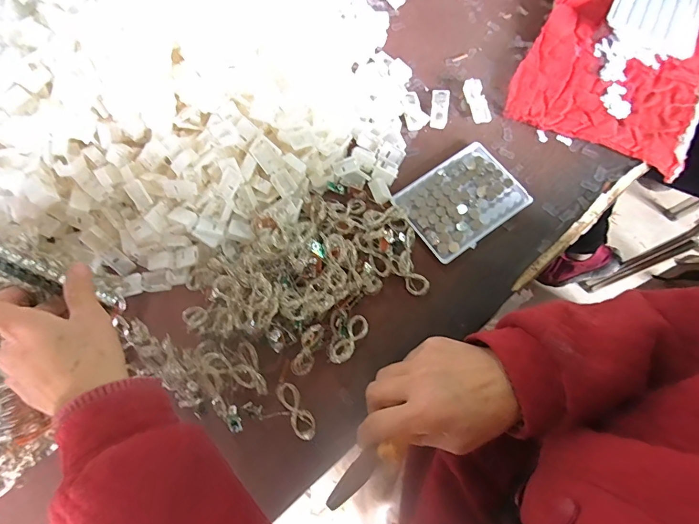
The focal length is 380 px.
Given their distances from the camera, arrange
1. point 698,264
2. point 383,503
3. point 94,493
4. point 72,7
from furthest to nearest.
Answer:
point 698,264
point 383,503
point 72,7
point 94,493

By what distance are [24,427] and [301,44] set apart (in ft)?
1.536

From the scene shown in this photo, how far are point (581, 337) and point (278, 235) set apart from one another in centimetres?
26.3

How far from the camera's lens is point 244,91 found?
378 millimetres

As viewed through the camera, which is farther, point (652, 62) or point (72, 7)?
point (652, 62)

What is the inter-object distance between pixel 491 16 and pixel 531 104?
0.526 feet

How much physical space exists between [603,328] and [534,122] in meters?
0.270

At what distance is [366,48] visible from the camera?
1.578ft

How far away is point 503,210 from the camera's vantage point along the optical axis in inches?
16.25

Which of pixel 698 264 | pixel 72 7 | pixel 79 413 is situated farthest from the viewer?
pixel 698 264

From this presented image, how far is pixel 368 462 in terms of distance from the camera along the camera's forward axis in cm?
28.1

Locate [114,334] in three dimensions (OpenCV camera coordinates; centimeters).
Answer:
(-18.1, 5.6, 29.1)

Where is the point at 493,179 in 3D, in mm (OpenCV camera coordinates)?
(162, -93, 422)

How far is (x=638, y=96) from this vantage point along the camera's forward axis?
1.500ft

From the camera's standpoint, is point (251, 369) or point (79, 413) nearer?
point (79, 413)

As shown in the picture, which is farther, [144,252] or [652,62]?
[652,62]

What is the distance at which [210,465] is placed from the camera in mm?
262

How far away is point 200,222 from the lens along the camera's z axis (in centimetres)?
38.1

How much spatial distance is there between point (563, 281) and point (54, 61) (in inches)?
45.53

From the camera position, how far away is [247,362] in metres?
0.353

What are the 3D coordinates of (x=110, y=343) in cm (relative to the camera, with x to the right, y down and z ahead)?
(-17.9, 6.1, 28.2)

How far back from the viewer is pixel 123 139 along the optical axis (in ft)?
1.273

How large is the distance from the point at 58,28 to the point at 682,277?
931 millimetres
